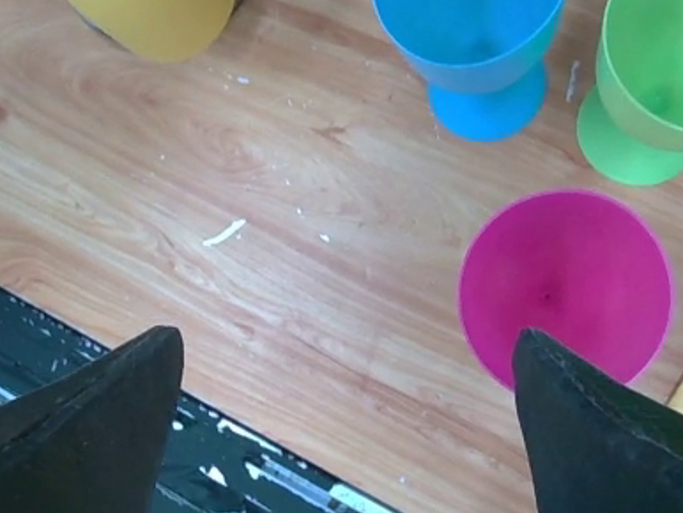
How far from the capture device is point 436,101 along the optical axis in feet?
1.45

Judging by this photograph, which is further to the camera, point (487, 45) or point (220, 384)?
point (220, 384)

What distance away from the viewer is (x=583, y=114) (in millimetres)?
420

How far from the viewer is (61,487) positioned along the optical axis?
0.10 m

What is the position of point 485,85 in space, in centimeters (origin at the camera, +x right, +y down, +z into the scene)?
(6.5, -7.6, 30.6)

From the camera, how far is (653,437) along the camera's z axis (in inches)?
3.36

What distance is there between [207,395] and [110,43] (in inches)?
10.42

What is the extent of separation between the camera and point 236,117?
0.48 m

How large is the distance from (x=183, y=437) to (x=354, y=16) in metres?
0.31

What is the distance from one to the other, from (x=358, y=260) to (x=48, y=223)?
23.6 centimetres

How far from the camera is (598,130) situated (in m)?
0.42

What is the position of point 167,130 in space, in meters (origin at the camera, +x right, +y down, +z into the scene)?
(-0.123, -0.090, 0.494)

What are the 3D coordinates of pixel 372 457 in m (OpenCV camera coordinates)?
(0.020, 0.130, 0.445)

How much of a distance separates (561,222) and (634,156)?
156 mm

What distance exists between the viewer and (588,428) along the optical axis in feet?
0.33

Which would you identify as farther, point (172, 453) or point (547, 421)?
point (172, 453)

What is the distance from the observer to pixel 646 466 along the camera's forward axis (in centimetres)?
7.9

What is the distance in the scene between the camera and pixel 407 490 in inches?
17.26

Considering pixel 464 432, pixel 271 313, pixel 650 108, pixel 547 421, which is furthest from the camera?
pixel 271 313

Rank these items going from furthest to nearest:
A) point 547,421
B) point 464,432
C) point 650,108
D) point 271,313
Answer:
point 271,313
point 464,432
point 650,108
point 547,421

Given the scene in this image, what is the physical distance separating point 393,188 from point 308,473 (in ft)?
0.64

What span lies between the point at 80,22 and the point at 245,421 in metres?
0.32
